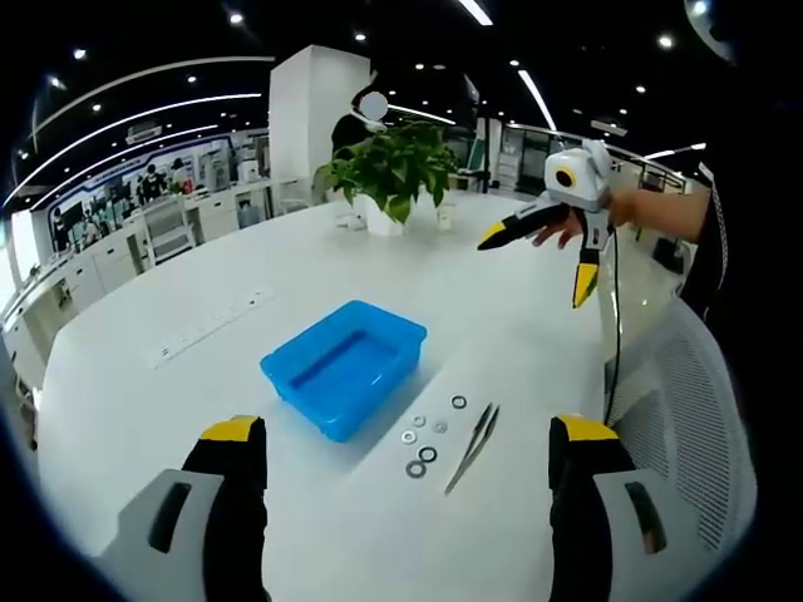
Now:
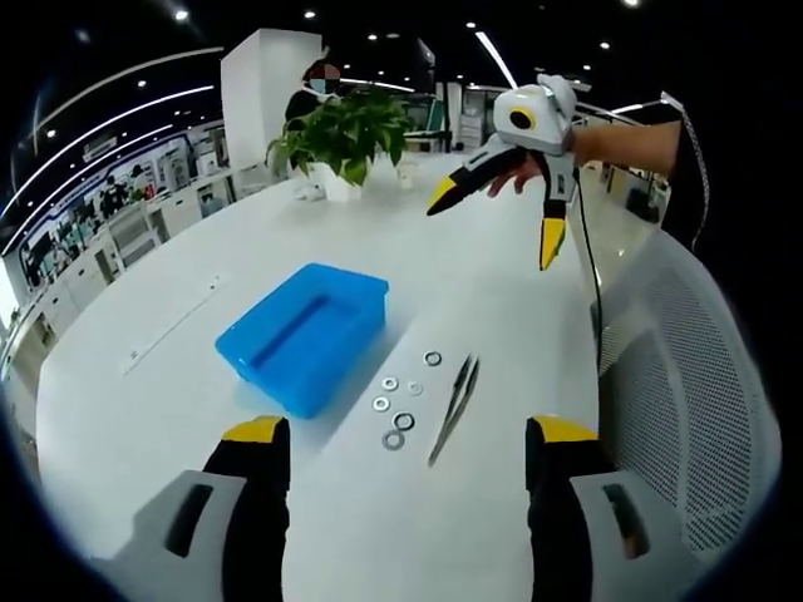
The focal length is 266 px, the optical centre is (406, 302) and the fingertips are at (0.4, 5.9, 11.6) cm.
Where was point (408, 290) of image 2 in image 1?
[442, 332]
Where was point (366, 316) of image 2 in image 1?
[403, 358]
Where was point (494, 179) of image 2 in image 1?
[541, 230]
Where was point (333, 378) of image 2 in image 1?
[366, 409]
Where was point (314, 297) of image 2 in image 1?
[354, 331]
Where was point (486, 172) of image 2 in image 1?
[533, 221]
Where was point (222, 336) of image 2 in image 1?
[268, 356]
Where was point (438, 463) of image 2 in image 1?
[454, 493]
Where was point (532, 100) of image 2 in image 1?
[574, 162]
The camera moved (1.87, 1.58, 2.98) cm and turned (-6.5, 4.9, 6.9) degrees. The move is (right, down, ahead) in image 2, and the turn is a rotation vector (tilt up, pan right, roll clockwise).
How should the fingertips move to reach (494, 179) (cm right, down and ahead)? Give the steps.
In image 1: (541, 230)
Lens distortion: too large to triangulate
Estimated depth ≈ 26.1 cm
Right of the camera ≈ 9.8 cm
Down from the camera ≈ -13.6 cm
From the fingertips = (right, down, depth) - fingertips = (9.8, -13.6, 26.1) - (0.4, 5.9, 11.6) = (9.4, -19.5, 14.5) cm
Is that point where the fingertips would close? no
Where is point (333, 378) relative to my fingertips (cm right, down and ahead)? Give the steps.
In image 1: (366, 409)
Lens distortion: too large to triangulate
Estimated depth ≈ 23.3 cm
Right of the camera ≈ -6.9 cm
Down from the camera ≈ 7.0 cm
From the fingertips = (right, down, depth) - fingertips = (-6.9, 7.0, 23.3) - (0.4, 5.9, 11.6) = (-7.3, 1.1, 11.7) cm
Is that point where the fingertips would close? no
